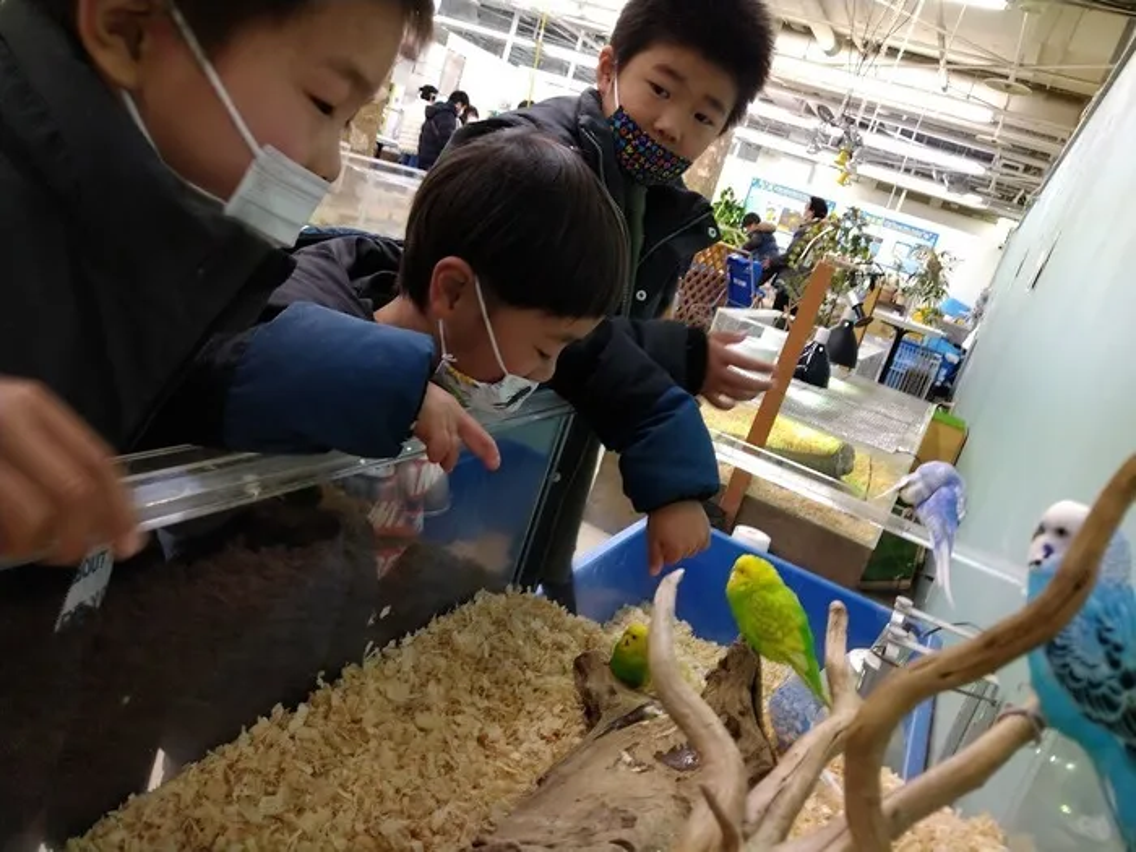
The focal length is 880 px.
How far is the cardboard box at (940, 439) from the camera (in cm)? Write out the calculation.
Edge pixels: (940, 406), (916, 466)
Real span ≈ 20.2 cm
Apparent span = √((940 − 916)² + (466 − 406)²) = 65 px
Distance from the camera = focal length × real span / apparent span = 880 × 20.2 / 65 = 273.5 cm
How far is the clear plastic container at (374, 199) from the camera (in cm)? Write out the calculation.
Edge pixels: (317, 208), (405, 229)
Real span ≈ 28.6 cm
Apparent span = √((405 − 317)² + (229 − 208)²) = 90 px
Distance from the camera = focal length × real span / apparent span = 880 × 28.6 / 90 = 279.6 cm
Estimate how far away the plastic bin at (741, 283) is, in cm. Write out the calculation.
Edge pixels: (744, 254), (743, 308)
Real span ≈ 27.6 cm
Apparent span = √((744 − 743)² + (308 − 254)²) = 54 px
Distance from the camera = focal length × real span / apparent span = 880 × 27.6 / 54 = 449.8 cm
